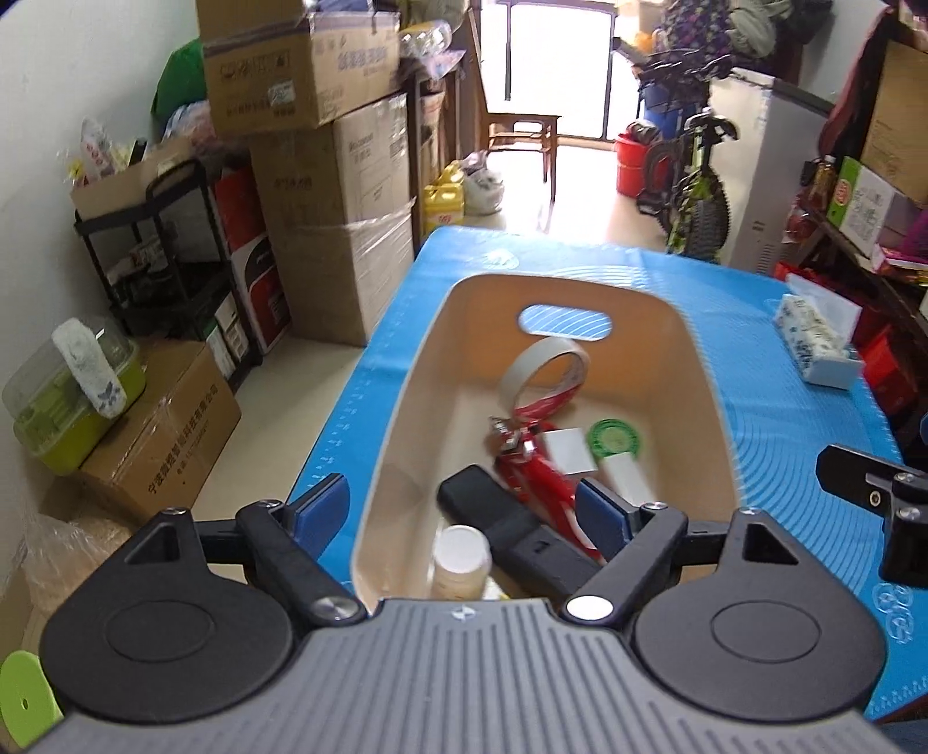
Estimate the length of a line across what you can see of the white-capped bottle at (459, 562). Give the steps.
Real size ≈ 3.4 cm
Endpoints: (432, 561), (492, 564)
Size in pixels = sqrt((492 - 432)^2 + (564 - 561)^2) = 60 px
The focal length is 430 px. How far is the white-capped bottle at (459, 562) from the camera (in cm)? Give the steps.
Distance = focal length * real size / size in pixels = 430 * 3.4 / 60 = 24.4 cm
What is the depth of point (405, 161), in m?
1.12
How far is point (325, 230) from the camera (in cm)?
91.7
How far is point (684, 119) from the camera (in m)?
1.61
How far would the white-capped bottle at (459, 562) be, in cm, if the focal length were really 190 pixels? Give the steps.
Distance = focal length * real size / size in pixels = 190 * 3.4 / 60 = 10.8 cm
